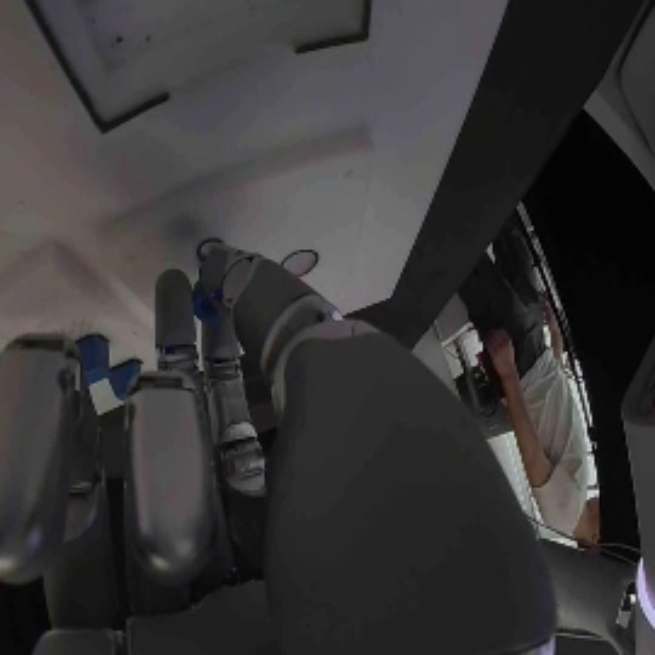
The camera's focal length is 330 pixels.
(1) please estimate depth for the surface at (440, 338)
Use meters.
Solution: 1.676
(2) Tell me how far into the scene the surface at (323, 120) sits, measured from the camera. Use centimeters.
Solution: 10.9
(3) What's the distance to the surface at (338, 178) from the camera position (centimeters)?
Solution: 13.2
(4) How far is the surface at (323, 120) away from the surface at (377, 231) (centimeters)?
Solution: 8.4
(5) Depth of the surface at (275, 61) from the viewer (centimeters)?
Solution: 7.0
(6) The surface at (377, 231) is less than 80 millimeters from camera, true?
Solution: no
